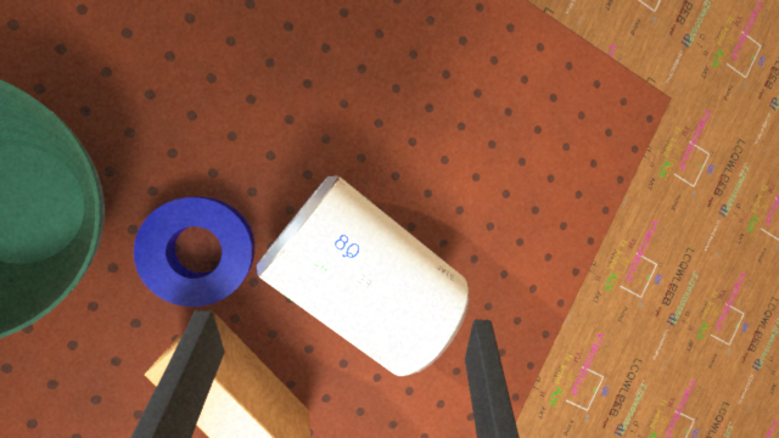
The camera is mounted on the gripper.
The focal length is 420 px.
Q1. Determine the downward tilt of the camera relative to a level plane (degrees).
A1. 78 degrees

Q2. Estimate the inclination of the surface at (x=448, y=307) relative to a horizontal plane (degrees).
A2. 26 degrees

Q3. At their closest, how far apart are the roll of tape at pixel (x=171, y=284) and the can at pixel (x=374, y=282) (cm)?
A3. 0.8 cm

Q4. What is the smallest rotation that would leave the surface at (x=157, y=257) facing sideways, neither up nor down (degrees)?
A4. 90 degrees

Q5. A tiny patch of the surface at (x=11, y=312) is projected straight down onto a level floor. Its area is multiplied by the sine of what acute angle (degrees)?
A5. 27 degrees

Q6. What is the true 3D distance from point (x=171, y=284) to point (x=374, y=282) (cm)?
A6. 12.8 cm

